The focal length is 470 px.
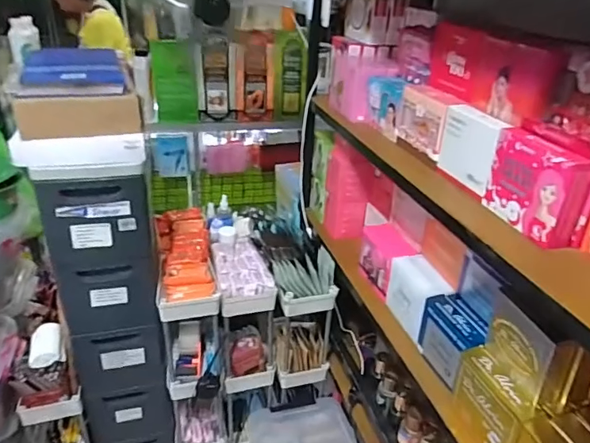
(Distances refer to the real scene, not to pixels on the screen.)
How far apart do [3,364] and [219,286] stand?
1.564 ft

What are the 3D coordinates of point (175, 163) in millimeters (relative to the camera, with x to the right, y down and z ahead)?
(-495, -240, 1985)

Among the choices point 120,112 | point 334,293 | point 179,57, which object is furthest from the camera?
point 179,57

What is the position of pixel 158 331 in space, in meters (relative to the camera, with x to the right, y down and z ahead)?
(-0.323, 0.262, 1.139)

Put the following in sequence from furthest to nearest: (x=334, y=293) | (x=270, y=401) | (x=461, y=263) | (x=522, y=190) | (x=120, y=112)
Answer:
(x=270, y=401) → (x=334, y=293) → (x=120, y=112) → (x=461, y=263) → (x=522, y=190)

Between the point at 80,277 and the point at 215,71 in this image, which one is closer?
the point at 80,277

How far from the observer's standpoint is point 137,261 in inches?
41.01

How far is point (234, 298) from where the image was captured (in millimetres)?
1136

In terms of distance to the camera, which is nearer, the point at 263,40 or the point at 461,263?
the point at 461,263

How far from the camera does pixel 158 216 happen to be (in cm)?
137.2

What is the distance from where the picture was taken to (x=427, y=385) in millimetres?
793

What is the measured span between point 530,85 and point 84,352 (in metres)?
1.076

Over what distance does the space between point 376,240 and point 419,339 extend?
0.817ft

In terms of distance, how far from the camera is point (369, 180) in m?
1.146

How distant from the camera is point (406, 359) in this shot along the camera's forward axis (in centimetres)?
85.8

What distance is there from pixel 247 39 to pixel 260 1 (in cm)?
23.6

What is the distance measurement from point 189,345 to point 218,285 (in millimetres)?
211

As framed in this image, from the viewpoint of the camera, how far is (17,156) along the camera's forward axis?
2.888 feet

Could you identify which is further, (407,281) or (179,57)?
(179,57)

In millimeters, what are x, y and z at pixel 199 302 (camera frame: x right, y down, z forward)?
(-216, 185, 1080)

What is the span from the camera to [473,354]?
719 millimetres

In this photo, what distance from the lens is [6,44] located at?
172.5 cm

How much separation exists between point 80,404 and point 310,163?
0.848 meters
